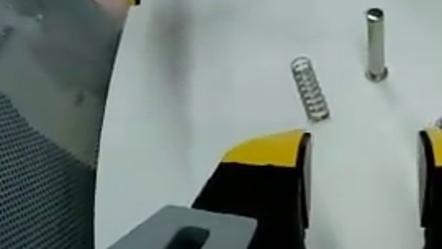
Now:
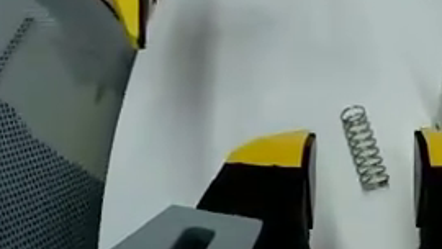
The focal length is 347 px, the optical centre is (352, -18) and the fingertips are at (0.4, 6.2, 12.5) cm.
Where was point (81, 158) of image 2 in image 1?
[73, 145]
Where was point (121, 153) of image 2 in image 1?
[110, 138]
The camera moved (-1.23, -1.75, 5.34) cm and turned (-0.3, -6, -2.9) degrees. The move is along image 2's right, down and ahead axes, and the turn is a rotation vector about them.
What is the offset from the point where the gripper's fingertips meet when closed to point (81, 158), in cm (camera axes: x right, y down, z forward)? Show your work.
Same point in image 1: (73, 145)
Lens distortion: too large to triangulate
Depth ≈ 16.0 cm
Right of the camera ≈ -18.7 cm
Down from the camera ≈ 12.1 cm
From the fingertips = (right, down, depth) - fingertips = (-18.7, 12.1, 16.0) - (0.4, 6.2, 12.5) = (-19.1, 5.9, 3.5) cm
Between the fingers? no
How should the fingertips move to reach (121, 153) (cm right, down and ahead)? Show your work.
Same point in image 1: (110, 138)
Lens distortion: too large to triangulate
Depth ≈ 17.6 cm
Right of the camera ≈ -15.7 cm
Down from the camera ≈ 11.6 cm
From the fingertips = (right, down, depth) - fingertips = (-15.7, 11.6, 17.6) - (0.4, 6.2, 12.5) = (-16.1, 5.4, 5.1) cm
Between the fingers? no
